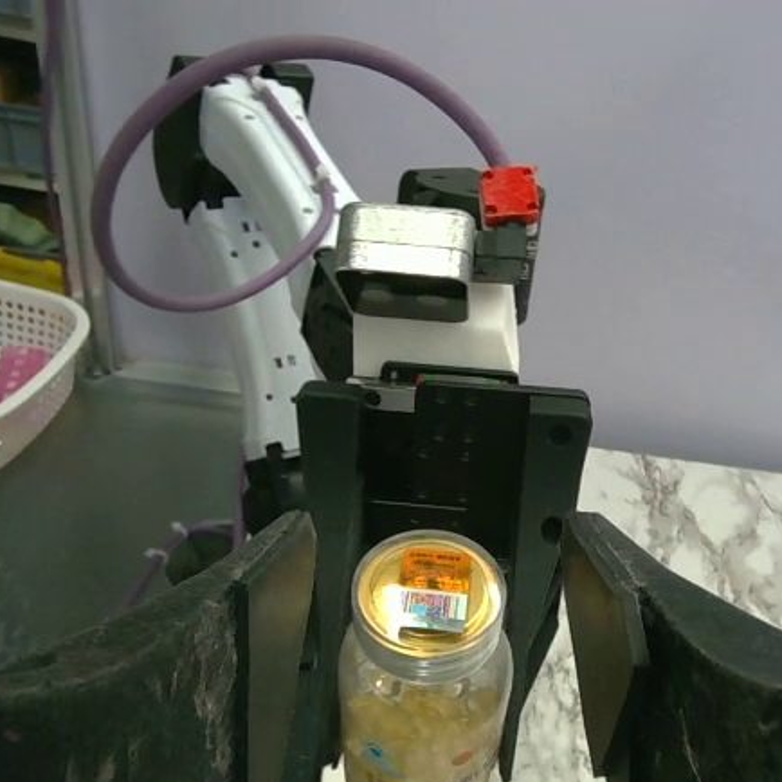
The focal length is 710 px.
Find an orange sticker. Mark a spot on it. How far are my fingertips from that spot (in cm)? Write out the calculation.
Where the fingertips would meet: pixel (439, 523), depth ≈ 14.9 cm
Orange sticker: pixel (426, 568), depth ≈ 18.7 cm
Forward = object depth - fingertip depth = 18.7 - 14.9 = 3.8 cm
Right of the fingertips ≈ -0.5 cm
Down from the fingertips ≈ 1.7 cm
Straight-line distance = √(forward² + right² + down²) = √(3.8² + (-0.5)² + 1.7²) = 4.2 cm
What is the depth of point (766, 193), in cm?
73.2
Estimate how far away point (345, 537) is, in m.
0.239
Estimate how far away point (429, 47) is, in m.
0.634
